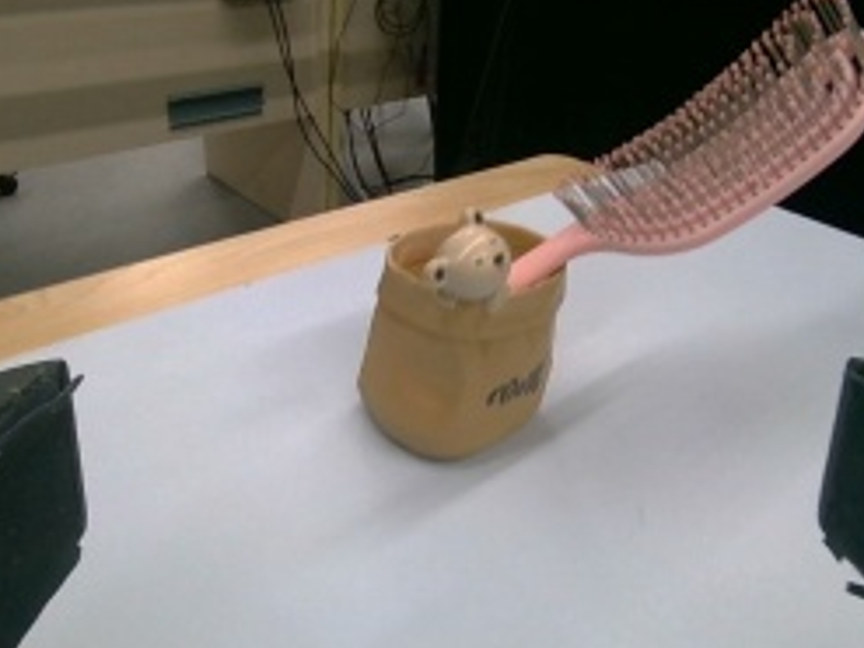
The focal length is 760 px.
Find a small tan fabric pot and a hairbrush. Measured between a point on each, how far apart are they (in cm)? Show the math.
Small tan fabric pot: at (456, 362), depth ~ 29.2 cm
Hairbrush: at (760, 131), depth ~ 28.3 cm
Difference in the image plane ~ 14.3 cm
Depth difference = 29.2 - 28.3 = 0.9 cm
Distance = sqrt(difference in the image plane**2 + depth difference**2) = sqrt(14.3**2 + 0.9**2) = 14.3 cm
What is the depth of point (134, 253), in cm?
176.3
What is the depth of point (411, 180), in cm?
195.9
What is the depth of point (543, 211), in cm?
55.7
